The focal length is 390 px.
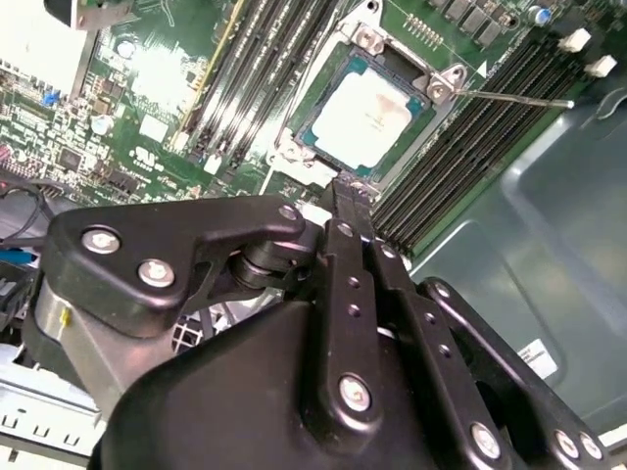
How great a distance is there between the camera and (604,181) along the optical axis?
177 millimetres

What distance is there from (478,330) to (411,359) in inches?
1.31

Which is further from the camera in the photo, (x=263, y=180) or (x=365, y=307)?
(x=263, y=180)

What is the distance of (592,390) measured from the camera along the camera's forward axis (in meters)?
0.138

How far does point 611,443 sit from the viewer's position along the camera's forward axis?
12.2cm

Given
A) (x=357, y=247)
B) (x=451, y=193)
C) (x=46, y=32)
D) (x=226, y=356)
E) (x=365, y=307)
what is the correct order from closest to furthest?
(x=226, y=356) → (x=365, y=307) → (x=357, y=247) → (x=46, y=32) → (x=451, y=193)

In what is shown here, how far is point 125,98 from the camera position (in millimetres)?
209

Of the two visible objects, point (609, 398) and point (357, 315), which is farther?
point (609, 398)

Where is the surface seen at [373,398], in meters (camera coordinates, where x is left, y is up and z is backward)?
(-0.010, -0.027, -0.063)

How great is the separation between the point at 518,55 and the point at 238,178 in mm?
164

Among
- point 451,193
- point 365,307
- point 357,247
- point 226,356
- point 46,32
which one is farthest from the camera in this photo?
point 451,193

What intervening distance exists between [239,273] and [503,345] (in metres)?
0.075

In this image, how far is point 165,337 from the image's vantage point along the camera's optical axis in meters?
0.072

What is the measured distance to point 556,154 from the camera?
0.691ft

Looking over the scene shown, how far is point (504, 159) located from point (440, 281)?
0.448ft

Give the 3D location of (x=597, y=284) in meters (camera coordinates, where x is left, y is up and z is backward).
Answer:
(-0.116, -0.021, -0.156)

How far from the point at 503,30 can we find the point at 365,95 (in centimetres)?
7.3

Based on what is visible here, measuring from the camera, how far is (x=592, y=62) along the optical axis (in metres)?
0.182

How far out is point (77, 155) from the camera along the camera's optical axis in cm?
22.8

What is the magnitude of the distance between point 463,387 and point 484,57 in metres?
0.180

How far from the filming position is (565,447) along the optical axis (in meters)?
0.078

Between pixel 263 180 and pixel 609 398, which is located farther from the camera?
pixel 263 180

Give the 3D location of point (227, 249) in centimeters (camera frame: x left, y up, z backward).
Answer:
(2.1, -0.4, -9.7)
